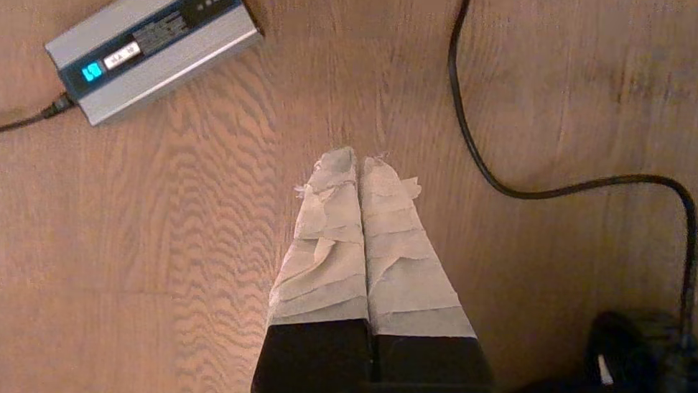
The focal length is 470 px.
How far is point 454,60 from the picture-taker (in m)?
0.565

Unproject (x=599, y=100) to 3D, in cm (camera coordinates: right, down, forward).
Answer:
(30.1, -11.7, 58.6)

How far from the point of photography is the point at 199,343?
0.636 meters

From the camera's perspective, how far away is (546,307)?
25.05 inches

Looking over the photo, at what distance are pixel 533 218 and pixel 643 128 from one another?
6.66 inches

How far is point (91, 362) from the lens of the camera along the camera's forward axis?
639 mm

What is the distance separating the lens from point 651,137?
1.964 feet

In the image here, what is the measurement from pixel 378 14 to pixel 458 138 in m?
0.178

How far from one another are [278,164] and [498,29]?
310 millimetres

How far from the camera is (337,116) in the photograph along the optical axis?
57.6 cm

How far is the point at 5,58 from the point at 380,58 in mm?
473

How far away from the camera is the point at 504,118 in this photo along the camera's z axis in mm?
583

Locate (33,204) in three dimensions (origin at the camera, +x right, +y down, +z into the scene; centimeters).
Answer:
(-42.2, 1.1, 58.5)

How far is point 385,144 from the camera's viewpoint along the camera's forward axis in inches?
22.93

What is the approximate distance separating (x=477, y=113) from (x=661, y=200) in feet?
0.848

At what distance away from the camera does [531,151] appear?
0.593 m

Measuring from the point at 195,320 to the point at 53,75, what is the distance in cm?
37.0

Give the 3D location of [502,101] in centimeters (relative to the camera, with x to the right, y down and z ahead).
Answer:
(18.4, -11.5, 57.9)
